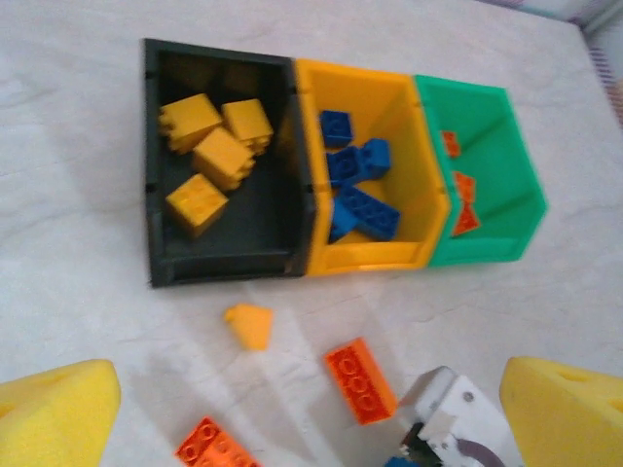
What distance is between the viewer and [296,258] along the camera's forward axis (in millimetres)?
301

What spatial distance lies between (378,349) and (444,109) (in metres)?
0.261

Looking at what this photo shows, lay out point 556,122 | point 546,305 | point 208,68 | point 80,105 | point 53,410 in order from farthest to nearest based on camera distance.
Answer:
1. point 556,122
2. point 546,305
3. point 80,105
4. point 208,68
5. point 53,410

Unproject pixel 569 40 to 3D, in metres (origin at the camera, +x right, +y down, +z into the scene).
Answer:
(0.450, -0.332, 0.645)

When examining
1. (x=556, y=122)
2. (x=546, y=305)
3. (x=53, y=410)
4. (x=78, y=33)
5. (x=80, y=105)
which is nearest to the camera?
(x=53, y=410)

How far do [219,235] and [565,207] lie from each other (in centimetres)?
45.0

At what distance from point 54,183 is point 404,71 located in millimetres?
407

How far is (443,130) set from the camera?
44.7cm

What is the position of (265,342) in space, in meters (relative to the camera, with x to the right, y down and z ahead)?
(-0.031, 0.081, 0.287)

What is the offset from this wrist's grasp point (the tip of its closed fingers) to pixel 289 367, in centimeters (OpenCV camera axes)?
(-1.4, 7.5, 22.4)

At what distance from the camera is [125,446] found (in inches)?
10.35

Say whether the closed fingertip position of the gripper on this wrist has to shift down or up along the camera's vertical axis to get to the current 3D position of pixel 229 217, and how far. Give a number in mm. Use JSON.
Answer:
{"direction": "up", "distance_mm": 51}

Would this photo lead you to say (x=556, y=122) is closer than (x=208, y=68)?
No

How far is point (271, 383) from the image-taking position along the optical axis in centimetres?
30.8

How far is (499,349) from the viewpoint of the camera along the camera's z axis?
0.392 m

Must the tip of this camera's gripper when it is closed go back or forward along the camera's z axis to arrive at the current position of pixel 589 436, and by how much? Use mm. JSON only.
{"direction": "back", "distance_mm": 27}

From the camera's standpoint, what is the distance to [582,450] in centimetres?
6.8

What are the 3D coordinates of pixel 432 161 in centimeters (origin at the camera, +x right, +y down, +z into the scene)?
(11.3, -6.5, 33.9)

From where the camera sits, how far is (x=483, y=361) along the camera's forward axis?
0.381 metres

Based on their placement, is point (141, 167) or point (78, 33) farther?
point (78, 33)

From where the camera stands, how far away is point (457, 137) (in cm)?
45.5

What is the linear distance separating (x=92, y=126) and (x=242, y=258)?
18.0 cm

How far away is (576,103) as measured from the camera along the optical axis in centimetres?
59.0

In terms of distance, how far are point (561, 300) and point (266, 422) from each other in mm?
368

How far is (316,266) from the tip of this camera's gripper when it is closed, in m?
0.219

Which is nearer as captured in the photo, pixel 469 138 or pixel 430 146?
pixel 430 146
